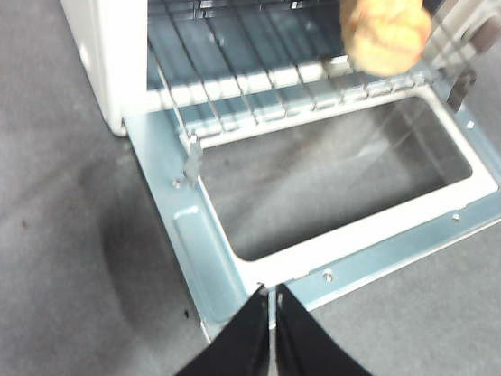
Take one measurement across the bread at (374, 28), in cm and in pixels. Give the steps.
Real span ≈ 6.6 cm
Edge pixels: (341, 28), (431, 28)
Span in pixels = 431 − 341 = 90 px
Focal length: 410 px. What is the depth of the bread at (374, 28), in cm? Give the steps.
Distance = focal length × real span / span in pixels = 410 × 6.6 / 90 = 30.1 cm
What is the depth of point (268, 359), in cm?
10.5
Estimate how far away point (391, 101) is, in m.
0.42
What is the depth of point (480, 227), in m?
0.32
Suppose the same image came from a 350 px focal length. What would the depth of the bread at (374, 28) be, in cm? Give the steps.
Distance = focal length × real span / span in pixels = 350 × 6.6 / 90 = 25.7 cm
